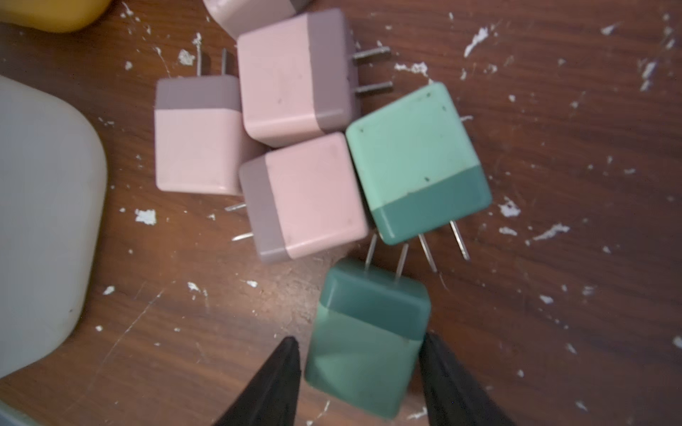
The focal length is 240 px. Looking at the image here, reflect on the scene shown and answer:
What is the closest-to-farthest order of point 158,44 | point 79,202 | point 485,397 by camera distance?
point 485,397 → point 79,202 → point 158,44

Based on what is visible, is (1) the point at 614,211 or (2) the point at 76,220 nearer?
(1) the point at 614,211

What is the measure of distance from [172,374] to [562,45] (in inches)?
10.01

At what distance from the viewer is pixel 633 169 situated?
0.331ft

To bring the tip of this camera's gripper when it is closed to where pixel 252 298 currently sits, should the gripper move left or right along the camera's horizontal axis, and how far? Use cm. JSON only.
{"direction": "left", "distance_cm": 5.5}

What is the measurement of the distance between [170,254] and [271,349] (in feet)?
0.259

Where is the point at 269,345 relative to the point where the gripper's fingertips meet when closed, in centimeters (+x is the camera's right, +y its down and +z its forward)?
(-4.4, 1.4, 3.1)

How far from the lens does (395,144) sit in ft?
0.304

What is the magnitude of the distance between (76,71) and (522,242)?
277mm

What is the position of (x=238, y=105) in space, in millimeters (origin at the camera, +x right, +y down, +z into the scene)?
(-51, -46, 107)

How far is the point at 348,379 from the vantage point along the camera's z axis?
0.091 meters

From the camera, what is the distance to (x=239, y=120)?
0.352ft

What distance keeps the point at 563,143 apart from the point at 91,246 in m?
0.249

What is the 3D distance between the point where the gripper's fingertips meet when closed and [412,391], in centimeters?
4.3

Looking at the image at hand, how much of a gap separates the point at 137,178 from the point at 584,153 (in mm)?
236

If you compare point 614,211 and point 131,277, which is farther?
point 131,277

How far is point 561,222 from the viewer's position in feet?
0.344

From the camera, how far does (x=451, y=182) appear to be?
0.089 metres

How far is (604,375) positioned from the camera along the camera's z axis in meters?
0.099

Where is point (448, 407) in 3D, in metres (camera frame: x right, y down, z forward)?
(0.027, 0.050, 0.067)

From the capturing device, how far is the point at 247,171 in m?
0.103

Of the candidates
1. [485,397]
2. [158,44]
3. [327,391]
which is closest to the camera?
[485,397]

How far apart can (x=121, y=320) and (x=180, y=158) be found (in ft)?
0.352

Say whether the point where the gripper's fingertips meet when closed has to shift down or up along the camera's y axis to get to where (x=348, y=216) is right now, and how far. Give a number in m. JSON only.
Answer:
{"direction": "up", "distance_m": 0.050}

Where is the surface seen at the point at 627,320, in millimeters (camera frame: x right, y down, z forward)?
(115, 41, 99)

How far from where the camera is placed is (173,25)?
14.3 centimetres

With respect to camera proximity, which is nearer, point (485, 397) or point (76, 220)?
point (485, 397)
